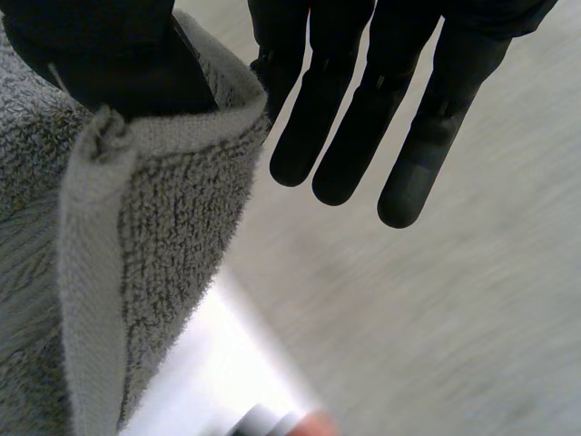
**Question:** depth of pixel (244, 54)
Options: 20.7 cm | 85.9 cm | 33.2 cm | 53.4 cm
**Answer:** 53.4 cm

**Question:** Which one's further back, pixel (457, 316) or pixel (298, 337)?
Options: pixel (457, 316) | pixel (298, 337)
**Answer:** pixel (298, 337)

**Question:** What's the straight distance from pixel (458, 168) over to pixel (372, 319)?
Options: 42.6 cm | 14.4 cm | 24.8 cm | 8.4 cm
**Answer:** 24.8 cm

**Question:** How far does pixel (458, 168) lie from the point of view of this shot?
Options: 47.7 cm | 72.9 cm
**Answer:** 47.7 cm

**Question:** For this image, determine the depth of pixel (494, 166).
Options: 22.5 cm | 46.6 cm | 67.0 cm | 32.3 cm
**Answer:** 46.6 cm

**Question:** From pixel (457, 316), how far is pixel (298, 337)?
Options: 11.9 cm | 24.0 cm | 5.9 cm
**Answer:** 24.0 cm

